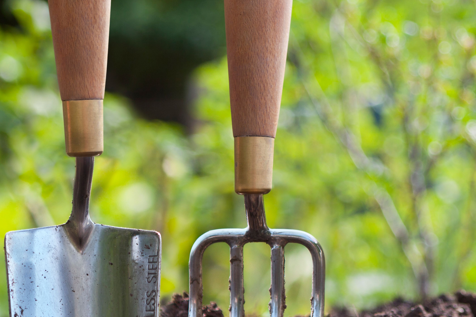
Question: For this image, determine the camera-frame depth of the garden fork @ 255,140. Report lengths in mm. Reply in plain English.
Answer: From the viewpoint of this photo, the garden fork @ 255,140 is 453 millimetres away.

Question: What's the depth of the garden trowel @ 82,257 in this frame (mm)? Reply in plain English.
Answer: The garden trowel @ 82,257 sits 480 millimetres from the camera.

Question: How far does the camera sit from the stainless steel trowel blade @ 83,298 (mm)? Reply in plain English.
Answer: Looking through the camera, the stainless steel trowel blade @ 83,298 is about 473 millimetres away.

